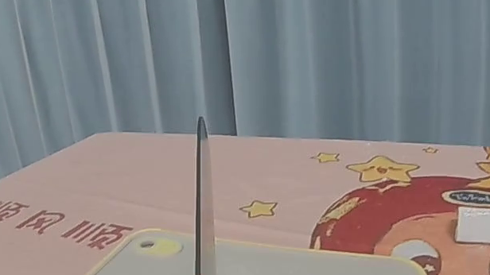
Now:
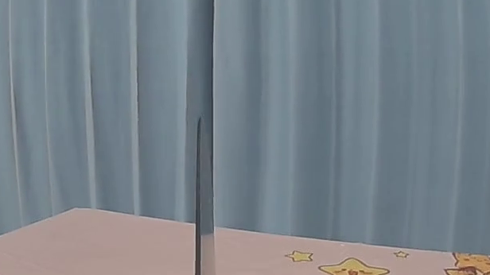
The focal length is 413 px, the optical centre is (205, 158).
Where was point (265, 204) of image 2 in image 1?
[288, 111]
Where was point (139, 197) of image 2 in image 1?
[160, 116]
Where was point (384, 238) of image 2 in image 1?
[412, 135]
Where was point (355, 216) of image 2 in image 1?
[381, 116]
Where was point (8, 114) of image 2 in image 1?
[20, 54]
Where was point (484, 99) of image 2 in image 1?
out of view
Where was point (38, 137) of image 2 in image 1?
[53, 73]
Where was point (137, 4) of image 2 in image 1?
out of view
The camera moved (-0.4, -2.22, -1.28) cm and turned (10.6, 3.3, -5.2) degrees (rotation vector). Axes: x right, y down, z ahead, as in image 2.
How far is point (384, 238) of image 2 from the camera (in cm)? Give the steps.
In image 1: (412, 135)
Lens distortion: too large to triangulate
Depth by eye ≈ 100.8 cm
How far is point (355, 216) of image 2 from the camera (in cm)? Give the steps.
In image 1: (381, 116)
Lens distortion: too large to triangulate
Depth by eye ≈ 103.8 cm
